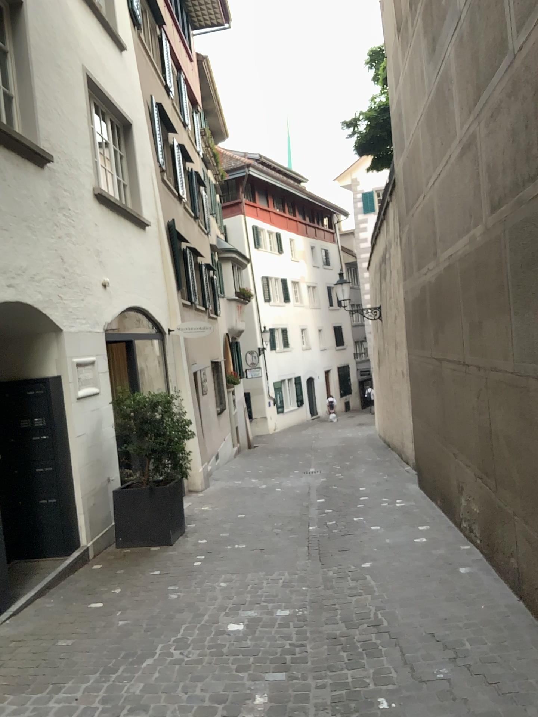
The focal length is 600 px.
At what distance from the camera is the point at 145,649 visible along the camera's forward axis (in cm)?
362

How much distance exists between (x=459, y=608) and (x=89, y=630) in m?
2.40

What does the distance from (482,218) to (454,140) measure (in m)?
0.96

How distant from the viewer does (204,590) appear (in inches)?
182

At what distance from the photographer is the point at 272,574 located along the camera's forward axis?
4.87 metres

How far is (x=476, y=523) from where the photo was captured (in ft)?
15.3

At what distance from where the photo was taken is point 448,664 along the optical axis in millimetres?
3111

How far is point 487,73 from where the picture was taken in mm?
3605

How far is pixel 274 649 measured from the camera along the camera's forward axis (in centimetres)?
350

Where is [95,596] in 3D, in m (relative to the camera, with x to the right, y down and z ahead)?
(-1.36, 1.87, 4.68)

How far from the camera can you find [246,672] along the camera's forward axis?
325 centimetres

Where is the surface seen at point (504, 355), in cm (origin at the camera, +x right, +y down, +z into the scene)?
(140, 0, 360)

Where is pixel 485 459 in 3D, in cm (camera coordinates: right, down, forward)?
(153, 73, 430)

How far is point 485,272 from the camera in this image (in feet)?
12.5
